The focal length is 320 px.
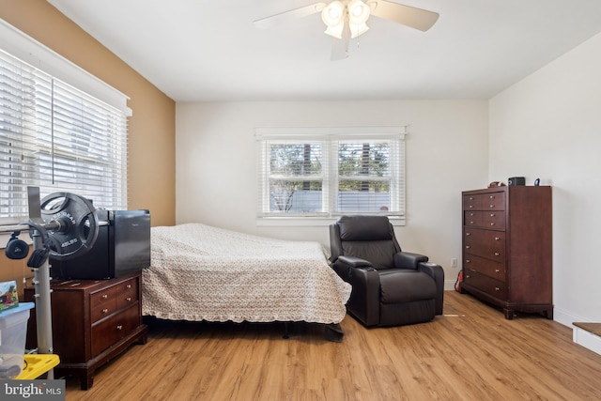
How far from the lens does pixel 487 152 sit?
4.22 metres

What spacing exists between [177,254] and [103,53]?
6.09 ft

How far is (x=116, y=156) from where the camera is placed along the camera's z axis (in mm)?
3020

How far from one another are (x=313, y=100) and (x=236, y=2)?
6.86ft

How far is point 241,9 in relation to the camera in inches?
89.4

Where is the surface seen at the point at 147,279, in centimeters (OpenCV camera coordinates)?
(-127, 66, 267)

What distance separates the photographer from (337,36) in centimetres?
209

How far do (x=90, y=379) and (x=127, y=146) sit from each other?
2.09 metres

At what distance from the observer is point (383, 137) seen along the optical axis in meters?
4.22

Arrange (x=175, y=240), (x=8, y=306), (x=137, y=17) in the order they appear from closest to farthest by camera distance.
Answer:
(x=8, y=306) → (x=137, y=17) → (x=175, y=240)

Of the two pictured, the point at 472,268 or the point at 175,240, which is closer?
the point at 175,240

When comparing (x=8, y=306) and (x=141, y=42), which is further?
(x=141, y=42)

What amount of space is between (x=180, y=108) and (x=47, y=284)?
3.13 m

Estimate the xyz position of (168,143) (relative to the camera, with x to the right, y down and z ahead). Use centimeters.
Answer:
(-168, -73, 406)

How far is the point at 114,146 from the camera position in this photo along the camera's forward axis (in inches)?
118

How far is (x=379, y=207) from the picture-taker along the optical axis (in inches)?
167

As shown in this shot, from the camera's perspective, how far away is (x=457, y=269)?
4.20 meters

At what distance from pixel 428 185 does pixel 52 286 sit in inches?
157

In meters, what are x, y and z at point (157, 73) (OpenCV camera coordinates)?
(-1.50, -1.33, 3.36)

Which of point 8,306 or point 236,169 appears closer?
point 8,306

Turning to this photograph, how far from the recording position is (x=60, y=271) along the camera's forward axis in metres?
2.12

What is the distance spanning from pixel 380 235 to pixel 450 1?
2.33 metres

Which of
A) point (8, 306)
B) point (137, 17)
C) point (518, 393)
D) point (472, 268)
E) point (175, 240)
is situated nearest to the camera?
point (8, 306)
